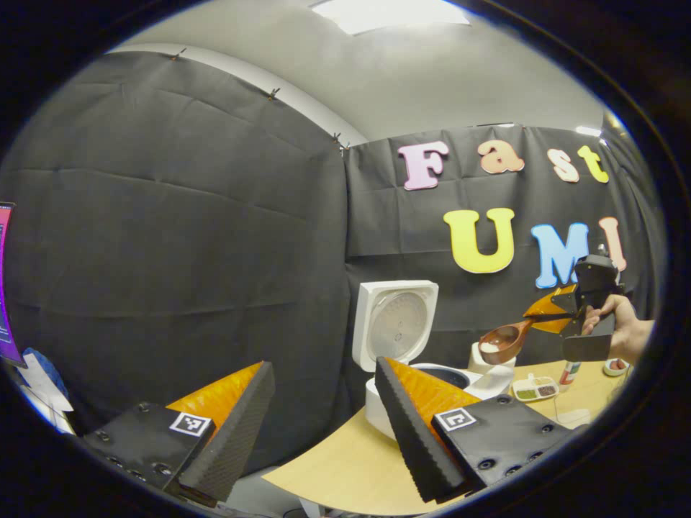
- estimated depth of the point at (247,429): 74mm
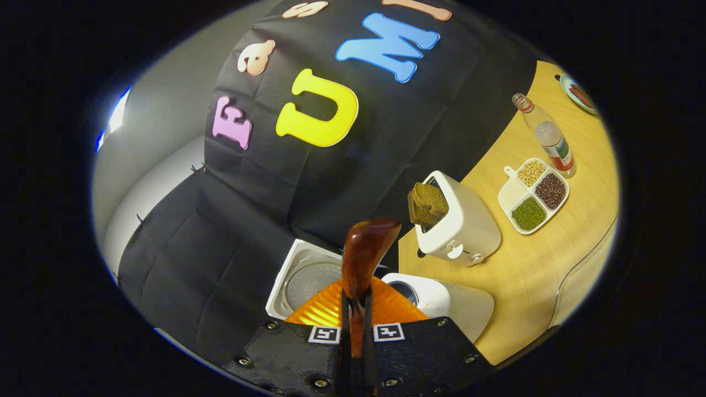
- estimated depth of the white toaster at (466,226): 275mm
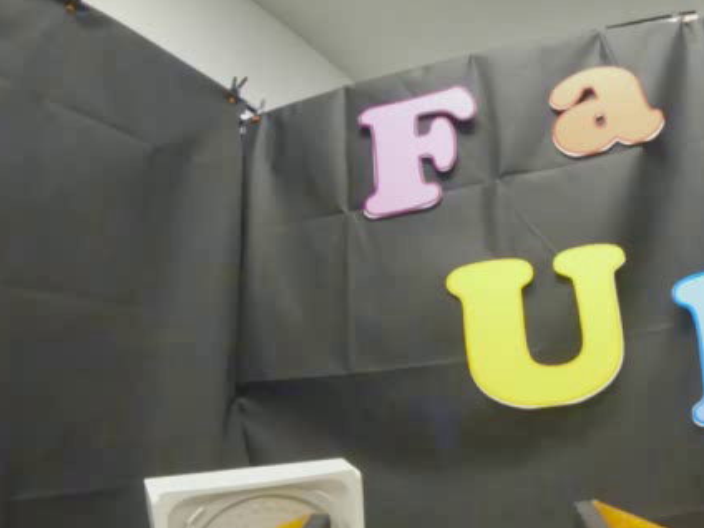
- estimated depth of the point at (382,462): 1007mm
